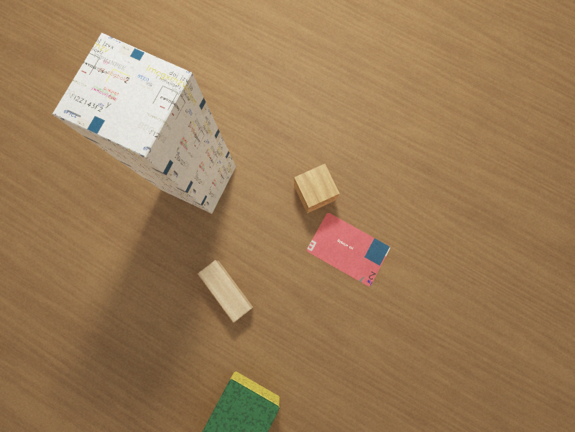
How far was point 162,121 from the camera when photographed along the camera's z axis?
0.239 metres

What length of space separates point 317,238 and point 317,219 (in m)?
0.024

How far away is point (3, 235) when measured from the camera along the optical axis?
1.447 feet

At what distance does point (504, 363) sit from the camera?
417mm

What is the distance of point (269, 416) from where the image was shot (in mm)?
372

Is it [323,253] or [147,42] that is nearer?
[323,253]

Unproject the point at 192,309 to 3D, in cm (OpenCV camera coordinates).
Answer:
(-11.0, 10.9, 42.6)

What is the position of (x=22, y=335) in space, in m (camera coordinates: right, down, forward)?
(-0.305, 0.138, 0.422)

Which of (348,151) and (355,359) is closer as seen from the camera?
(355,359)

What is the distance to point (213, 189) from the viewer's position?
0.406 meters

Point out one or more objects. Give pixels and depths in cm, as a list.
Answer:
- card (348,249): 43.7 cm
- box (149,121): 23.9 cm
- block (315,188): 41.1 cm

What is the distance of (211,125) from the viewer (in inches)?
12.59

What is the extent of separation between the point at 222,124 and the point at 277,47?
5.00 inches

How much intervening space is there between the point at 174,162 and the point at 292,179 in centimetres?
19.6

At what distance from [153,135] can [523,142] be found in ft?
1.461

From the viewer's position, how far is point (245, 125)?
464 mm

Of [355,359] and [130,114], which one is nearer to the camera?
[130,114]

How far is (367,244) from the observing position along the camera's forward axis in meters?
0.438
